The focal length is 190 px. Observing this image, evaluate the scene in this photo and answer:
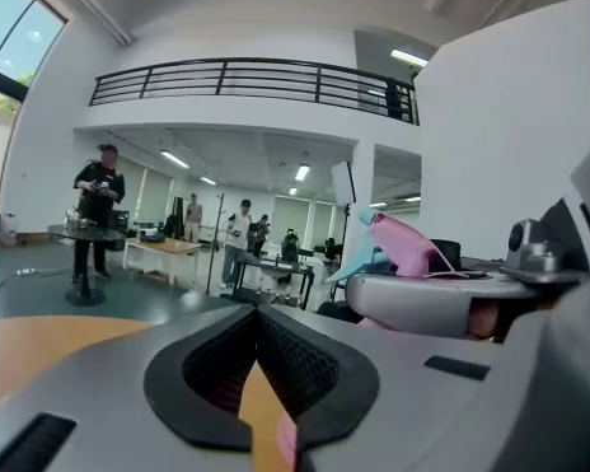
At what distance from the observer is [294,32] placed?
2.18 meters

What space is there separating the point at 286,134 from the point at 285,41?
1.80m

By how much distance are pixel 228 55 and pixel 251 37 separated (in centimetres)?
53.4

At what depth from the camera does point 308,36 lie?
2.21m

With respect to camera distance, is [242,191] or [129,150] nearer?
[129,150]

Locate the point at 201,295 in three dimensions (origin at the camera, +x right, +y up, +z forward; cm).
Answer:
(-119.9, -82.4, 232.0)

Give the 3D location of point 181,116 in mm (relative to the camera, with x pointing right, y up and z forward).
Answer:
(-1480, 1596, 1965)

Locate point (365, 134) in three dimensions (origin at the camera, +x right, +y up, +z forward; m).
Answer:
(0.919, 1.228, 2.183)

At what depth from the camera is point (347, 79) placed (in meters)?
2.25

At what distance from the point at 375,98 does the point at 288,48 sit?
5.164 feet

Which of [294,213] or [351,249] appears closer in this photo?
[351,249]

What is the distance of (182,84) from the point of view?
2.06 m

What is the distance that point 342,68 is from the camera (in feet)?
7.20

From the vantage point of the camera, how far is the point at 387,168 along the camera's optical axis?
331.7 cm

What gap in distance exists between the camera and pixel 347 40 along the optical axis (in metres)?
2.29

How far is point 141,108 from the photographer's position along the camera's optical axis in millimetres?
1882

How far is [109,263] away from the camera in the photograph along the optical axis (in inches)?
86.49

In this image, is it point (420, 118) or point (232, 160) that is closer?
point (420, 118)

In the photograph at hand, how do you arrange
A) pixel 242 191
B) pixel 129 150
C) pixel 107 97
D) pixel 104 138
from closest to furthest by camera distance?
pixel 107 97
pixel 104 138
pixel 129 150
pixel 242 191

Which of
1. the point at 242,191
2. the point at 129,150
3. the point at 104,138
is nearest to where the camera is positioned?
the point at 104,138

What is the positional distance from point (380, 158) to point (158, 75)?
3.97 metres

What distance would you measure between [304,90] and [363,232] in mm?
2017

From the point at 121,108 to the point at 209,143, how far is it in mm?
1698
